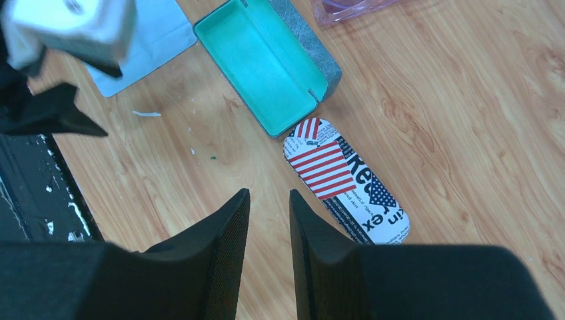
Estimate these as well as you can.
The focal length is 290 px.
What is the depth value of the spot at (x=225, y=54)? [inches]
I'd say 13.3 in.
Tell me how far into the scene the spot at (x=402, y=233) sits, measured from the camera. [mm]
I'd say 284 mm.
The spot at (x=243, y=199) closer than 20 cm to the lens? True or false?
true
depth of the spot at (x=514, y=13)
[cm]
It's roughly 33.5 cm from the lens.
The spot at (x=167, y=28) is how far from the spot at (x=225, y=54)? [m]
It comes to 0.079 m.
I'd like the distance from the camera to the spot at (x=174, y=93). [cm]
Looks like 33.7 cm.
